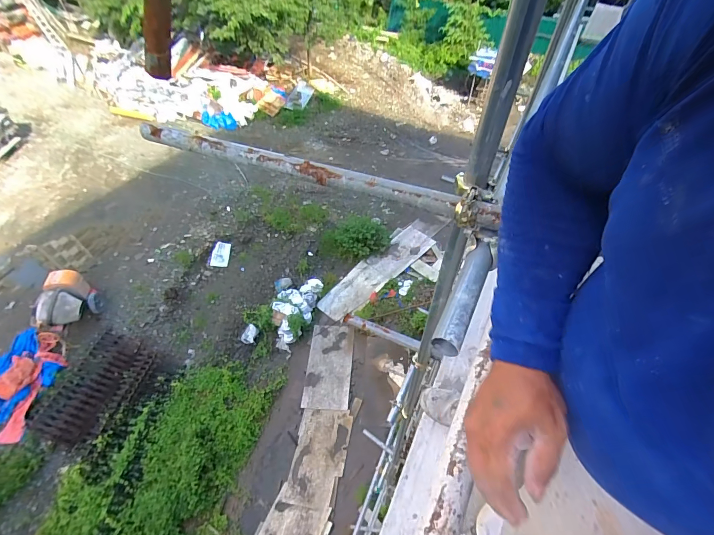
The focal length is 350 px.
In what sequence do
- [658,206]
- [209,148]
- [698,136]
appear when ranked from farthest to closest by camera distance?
[209,148] > [658,206] > [698,136]

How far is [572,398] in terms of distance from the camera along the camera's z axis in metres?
0.349

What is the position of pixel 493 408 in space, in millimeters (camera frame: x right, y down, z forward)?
(134, 139, 346)

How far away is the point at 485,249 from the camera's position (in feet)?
2.230

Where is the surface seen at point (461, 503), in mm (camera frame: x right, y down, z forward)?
(123, 279, 416)

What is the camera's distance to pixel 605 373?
293 mm

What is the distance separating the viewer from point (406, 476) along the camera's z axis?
116.1 cm

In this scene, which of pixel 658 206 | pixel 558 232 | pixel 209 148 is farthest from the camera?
pixel 209 148

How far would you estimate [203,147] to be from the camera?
0.919 meters

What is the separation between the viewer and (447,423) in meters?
1.220

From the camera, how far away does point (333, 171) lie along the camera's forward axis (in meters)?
0.791

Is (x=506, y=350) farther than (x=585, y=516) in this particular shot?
No

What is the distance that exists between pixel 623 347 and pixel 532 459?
0.137 metres

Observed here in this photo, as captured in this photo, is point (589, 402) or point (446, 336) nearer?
point (589, 402)

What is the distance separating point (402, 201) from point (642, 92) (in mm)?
498

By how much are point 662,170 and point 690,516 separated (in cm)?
26.0

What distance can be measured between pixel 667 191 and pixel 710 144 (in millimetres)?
29

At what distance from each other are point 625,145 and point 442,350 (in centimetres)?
38.9

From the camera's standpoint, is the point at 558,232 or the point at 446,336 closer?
the point at 558,232

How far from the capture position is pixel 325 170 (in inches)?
31.28

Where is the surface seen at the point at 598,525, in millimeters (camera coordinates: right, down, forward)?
(313, 334, 455)

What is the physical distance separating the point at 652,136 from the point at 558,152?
5.04 inches

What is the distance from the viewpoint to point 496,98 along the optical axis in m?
0.595
